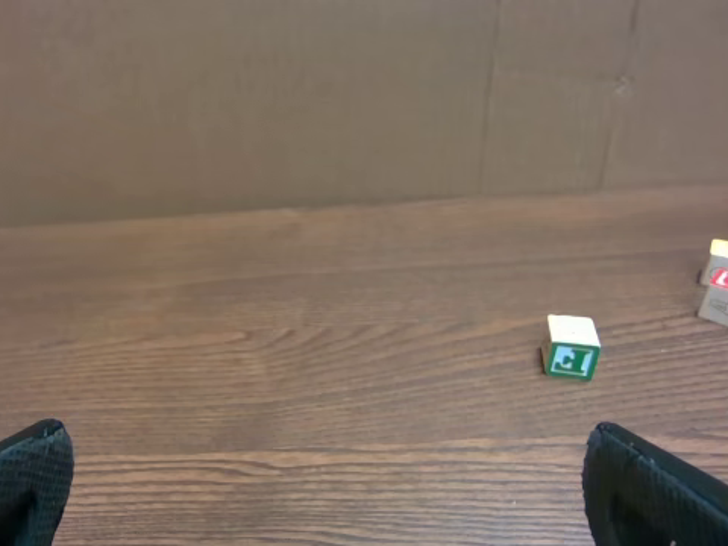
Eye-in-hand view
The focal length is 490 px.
Q: On which side, left or right, of the fingers is the block seen at (572,349)?
A: Right
Q: how far ahead along the gripper direction is the block seen at (572,349)
A: 0.196 metres
